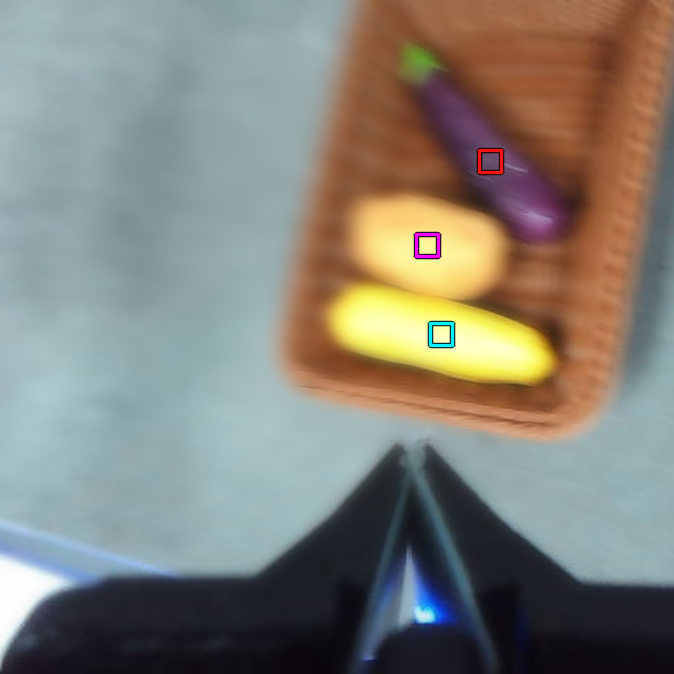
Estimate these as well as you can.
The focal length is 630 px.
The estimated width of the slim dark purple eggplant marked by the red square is 3.0 cm.
